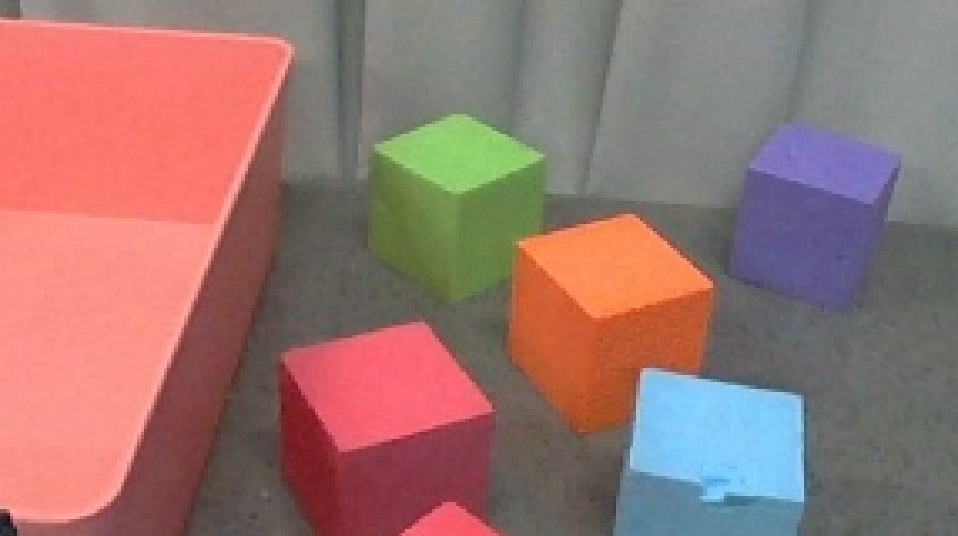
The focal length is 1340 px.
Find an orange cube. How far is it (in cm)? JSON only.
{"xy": [607, 303], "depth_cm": 53.1}
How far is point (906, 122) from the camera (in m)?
0.695
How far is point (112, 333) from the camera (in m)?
0.595
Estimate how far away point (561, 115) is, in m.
0.724
